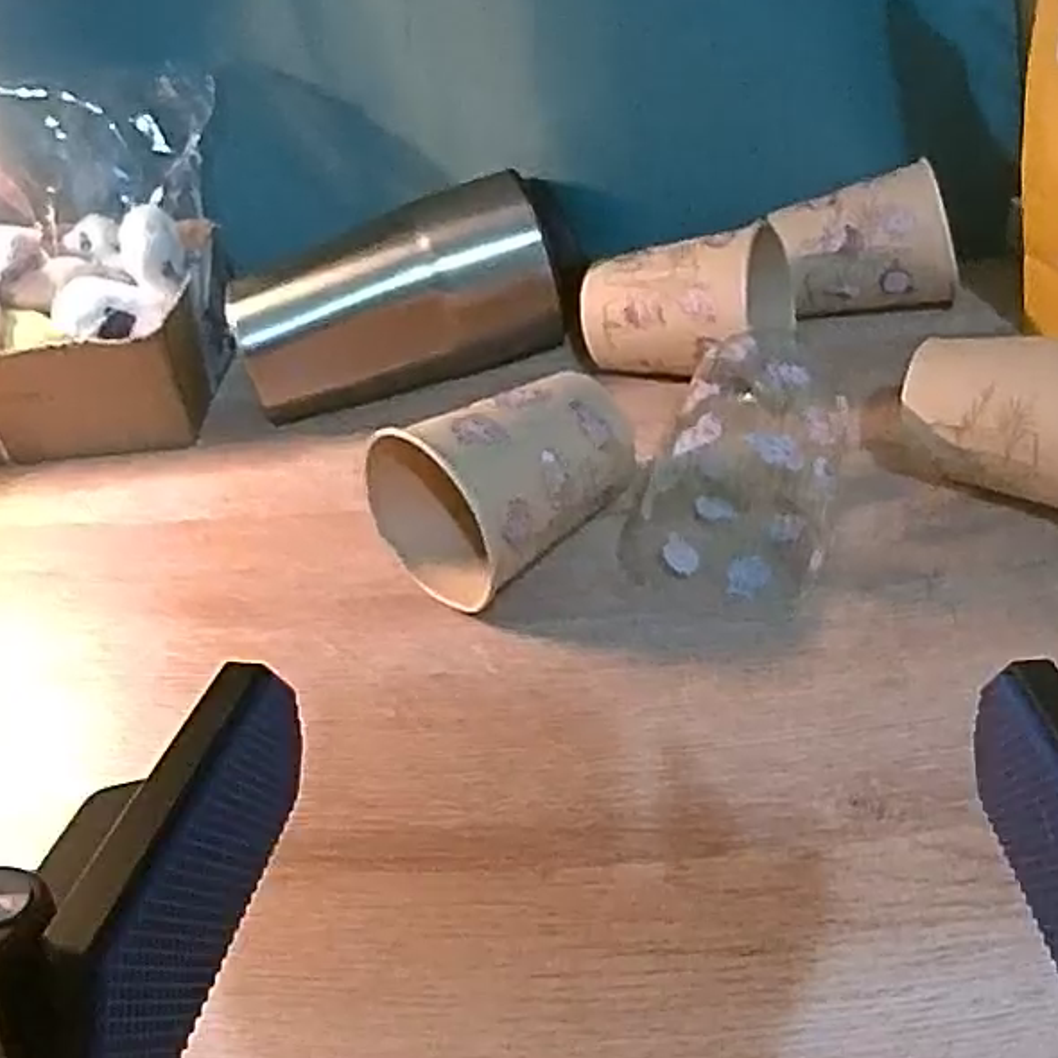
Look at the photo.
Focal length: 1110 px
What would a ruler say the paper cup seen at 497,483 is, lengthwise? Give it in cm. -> Best guess, 10.3 cm.
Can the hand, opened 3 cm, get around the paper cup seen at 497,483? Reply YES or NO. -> NO
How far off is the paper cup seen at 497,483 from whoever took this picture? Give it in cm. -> Approximately 36.7 cm.
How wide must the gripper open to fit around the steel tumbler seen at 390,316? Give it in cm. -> Just about 7.5 cm.
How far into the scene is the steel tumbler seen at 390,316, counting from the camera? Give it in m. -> About 0.496 m.
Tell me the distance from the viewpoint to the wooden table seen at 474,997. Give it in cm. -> Roughly 25.6 cm.
